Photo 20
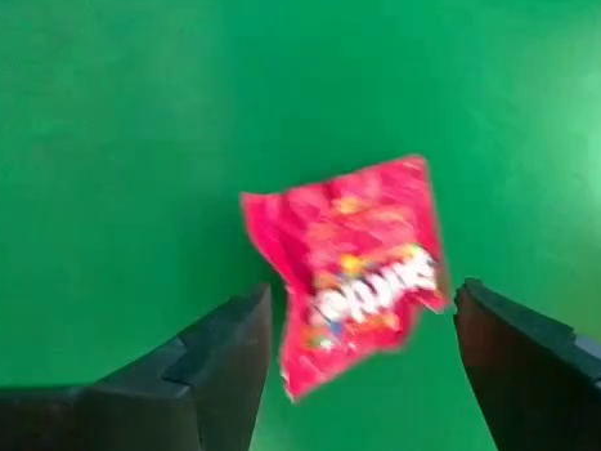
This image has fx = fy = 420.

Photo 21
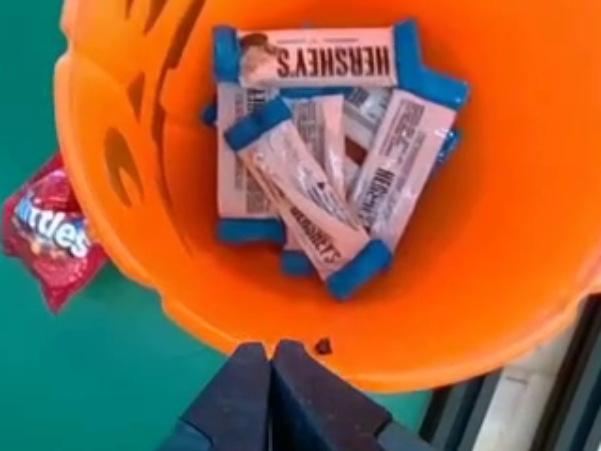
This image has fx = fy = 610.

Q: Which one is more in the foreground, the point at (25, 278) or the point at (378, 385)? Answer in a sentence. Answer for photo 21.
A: Looking at the point at (25, 278) and the point at (378, 385), what sits nearer the lens is the point at (378, 385).
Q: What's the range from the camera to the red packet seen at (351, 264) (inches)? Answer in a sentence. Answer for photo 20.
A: In camera coordinates, the red packet seen at (351, 264) has a depth of 5.8 inches.
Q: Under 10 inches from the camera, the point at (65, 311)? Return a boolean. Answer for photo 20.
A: True
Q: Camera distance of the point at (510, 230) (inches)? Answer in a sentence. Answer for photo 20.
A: Judging by eye, the point at (510, 230) is 6.9 inches from the camera.
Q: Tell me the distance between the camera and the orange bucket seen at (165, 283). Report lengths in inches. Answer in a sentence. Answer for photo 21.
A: In camera coordinates, the orange bucket seen at (165, 283) has a depth of 7.1 inches.
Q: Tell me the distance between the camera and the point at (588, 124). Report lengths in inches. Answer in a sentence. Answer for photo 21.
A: The camera sees the point at (588, 124) at a depth of 8.5 inches.
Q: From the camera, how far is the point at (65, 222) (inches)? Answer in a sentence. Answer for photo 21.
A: The range from the camera to the point at (65, 222) is 10.7 inches.
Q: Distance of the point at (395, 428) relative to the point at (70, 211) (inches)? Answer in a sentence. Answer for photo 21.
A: The point at (70, 211) and the point at (395, 428) sit about 9.4 inches from each other.
